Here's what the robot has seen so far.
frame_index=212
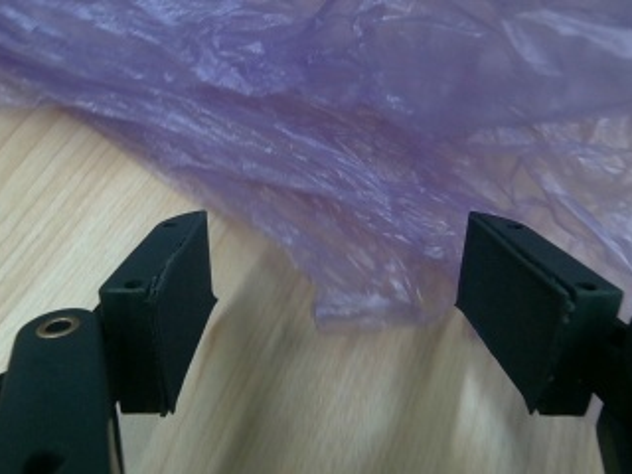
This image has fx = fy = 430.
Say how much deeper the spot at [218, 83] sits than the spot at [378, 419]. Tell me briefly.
Approximately 3.9 centimetres.
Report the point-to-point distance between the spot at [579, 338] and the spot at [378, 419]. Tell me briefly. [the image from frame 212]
5.0 centimetres or so.
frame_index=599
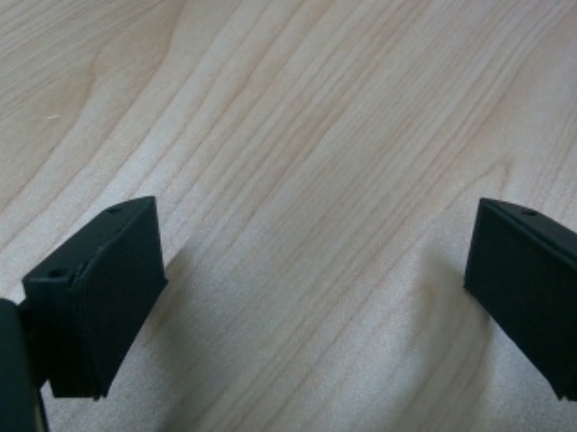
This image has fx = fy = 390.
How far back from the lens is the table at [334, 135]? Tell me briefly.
I'd estimate 12.2 centimetres.
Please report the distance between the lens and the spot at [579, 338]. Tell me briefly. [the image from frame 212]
It's roughly 7.1 centimetres from the lens.
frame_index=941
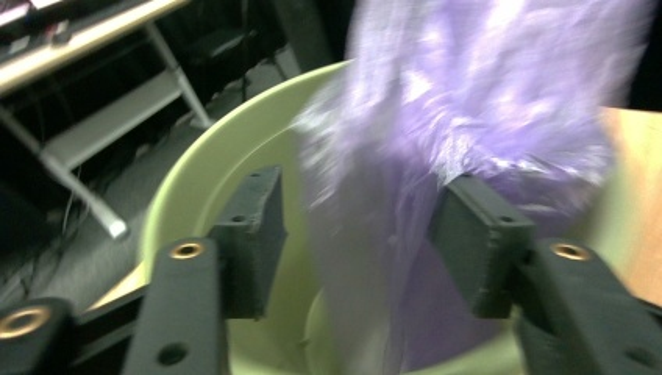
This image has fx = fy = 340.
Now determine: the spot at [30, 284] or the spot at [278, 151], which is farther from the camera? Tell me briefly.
The spot at [30, 284] is farther.
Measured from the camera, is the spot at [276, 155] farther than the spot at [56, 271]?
No.
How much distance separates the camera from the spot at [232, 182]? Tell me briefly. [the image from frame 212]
It's 12.0 centimetres away.
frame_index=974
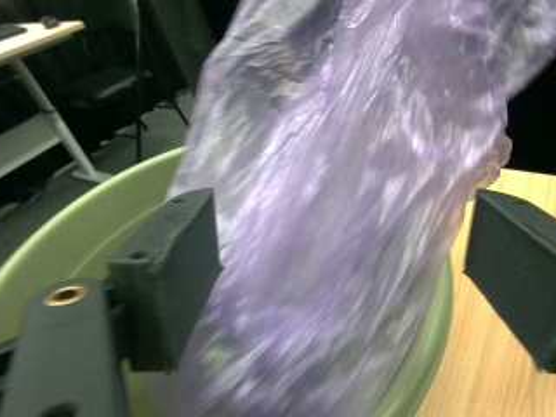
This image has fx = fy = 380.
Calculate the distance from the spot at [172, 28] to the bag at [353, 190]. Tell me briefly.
About 140.3 centimetres, straight-line.
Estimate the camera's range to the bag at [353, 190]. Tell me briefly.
Approximately 12.9 centimetres.
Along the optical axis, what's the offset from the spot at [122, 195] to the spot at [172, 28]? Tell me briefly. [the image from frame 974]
The gap is 108.1 centimetres.
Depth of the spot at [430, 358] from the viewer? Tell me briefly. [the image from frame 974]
Its depth is about 11.7 centimetres.
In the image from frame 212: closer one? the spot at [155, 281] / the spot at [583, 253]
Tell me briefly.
The spot at [155, 281], I think.
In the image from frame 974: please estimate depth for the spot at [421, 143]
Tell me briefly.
Roughly 12.4 centimetres.
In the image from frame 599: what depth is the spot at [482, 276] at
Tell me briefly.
8.6 centimetres, roughly.
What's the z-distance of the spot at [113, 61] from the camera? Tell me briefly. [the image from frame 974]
Its depth is about 217.7 centimetres.
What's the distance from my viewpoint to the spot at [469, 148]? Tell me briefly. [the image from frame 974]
It's about 11.7 centimetres away.
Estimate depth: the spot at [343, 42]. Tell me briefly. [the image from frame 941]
Somewhere near 146.3 centimetres.
